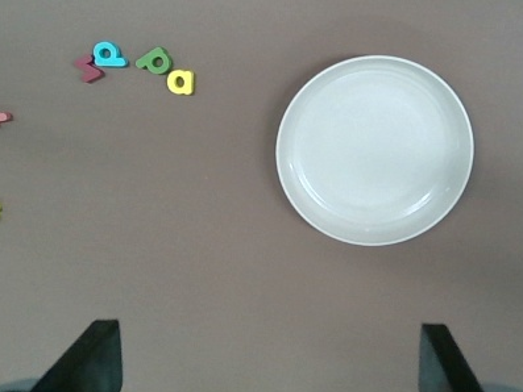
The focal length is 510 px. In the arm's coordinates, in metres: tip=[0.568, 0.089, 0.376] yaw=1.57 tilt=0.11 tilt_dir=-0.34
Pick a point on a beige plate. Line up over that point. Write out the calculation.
Beige plate: pixel (374, 151)
Spot straight below the gripper: (308, 128)
Gap right in the image ≈ 0.070 m
Gap up in the image ≈ -0.026 m
Image right, in the arm's axes = (cos(yaw), sin(yaw)) = (cos(1.57), sin(1.57)) = (0.001, 1.000)
Image up, in the arm's axes = (-sin(yaw), cos(yaw)) = (-1.000, 0.001)
Move = gap right × image right + gap up × image up = 0.070 × (0.001, 1.000) + (-0.026) × (-1.000, 0.001) = (0.026, 0.070) m
New position = tip + move = (0.568, 0.089) + (0.026, 0.070) = (0.594, 0.159) m
Length of the move = √(0.026² + 0.070²) = 0.075 m
Lined up already (within 0.02 m)? 0.075 ≥ 0.02, so no
